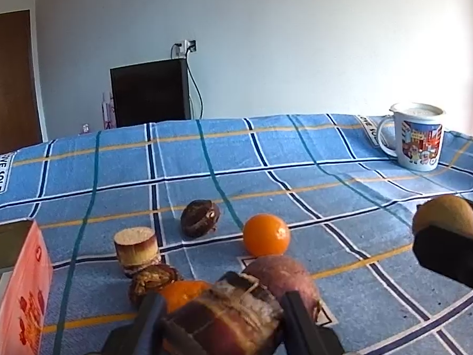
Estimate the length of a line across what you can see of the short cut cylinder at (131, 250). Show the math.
True size: about 3.2 cm
Opposite edges: (116, 254), (157, 244)
Apparent size = sqrt((157 - 116)^2 + (254 - 244)^2) = 42 px
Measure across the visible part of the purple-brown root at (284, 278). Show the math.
True size: about 4.2 cm
Opposite edges: (259, 257), (320, 307)
Apparent size = sqrt((320 - 259)^2 + (307 - 257)^2) = 79 px
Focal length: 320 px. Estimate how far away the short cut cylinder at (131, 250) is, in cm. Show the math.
Depth = focal length * true size / apparent size = 320 * 3.2 / 42 = 24.4 cm
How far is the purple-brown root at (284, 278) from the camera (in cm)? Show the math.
Depth = focal length * true size / apparent size = 320 * 4.2 / 79 = 17.0 cm
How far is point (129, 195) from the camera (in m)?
0.38
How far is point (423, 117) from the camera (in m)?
0.40
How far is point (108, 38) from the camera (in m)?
2.20
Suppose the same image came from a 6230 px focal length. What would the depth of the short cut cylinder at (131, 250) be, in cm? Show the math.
Depth = focal length * true size / apparent size = 6230 * 3.2 / 42 = 474.7 cm
